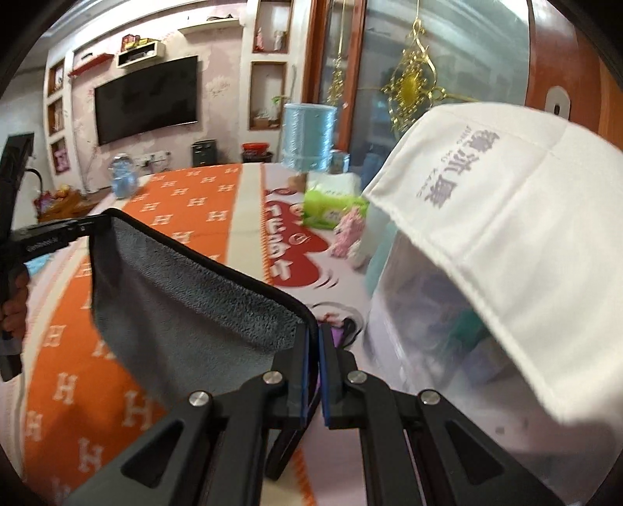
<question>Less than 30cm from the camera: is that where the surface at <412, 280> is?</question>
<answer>yes</answer>
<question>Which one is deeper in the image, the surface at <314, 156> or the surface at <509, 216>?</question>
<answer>surface at <314, 156></answer>
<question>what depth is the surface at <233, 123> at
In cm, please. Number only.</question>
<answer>171.3</answer>
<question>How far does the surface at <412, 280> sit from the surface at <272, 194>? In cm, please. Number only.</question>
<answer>52.1</answer>
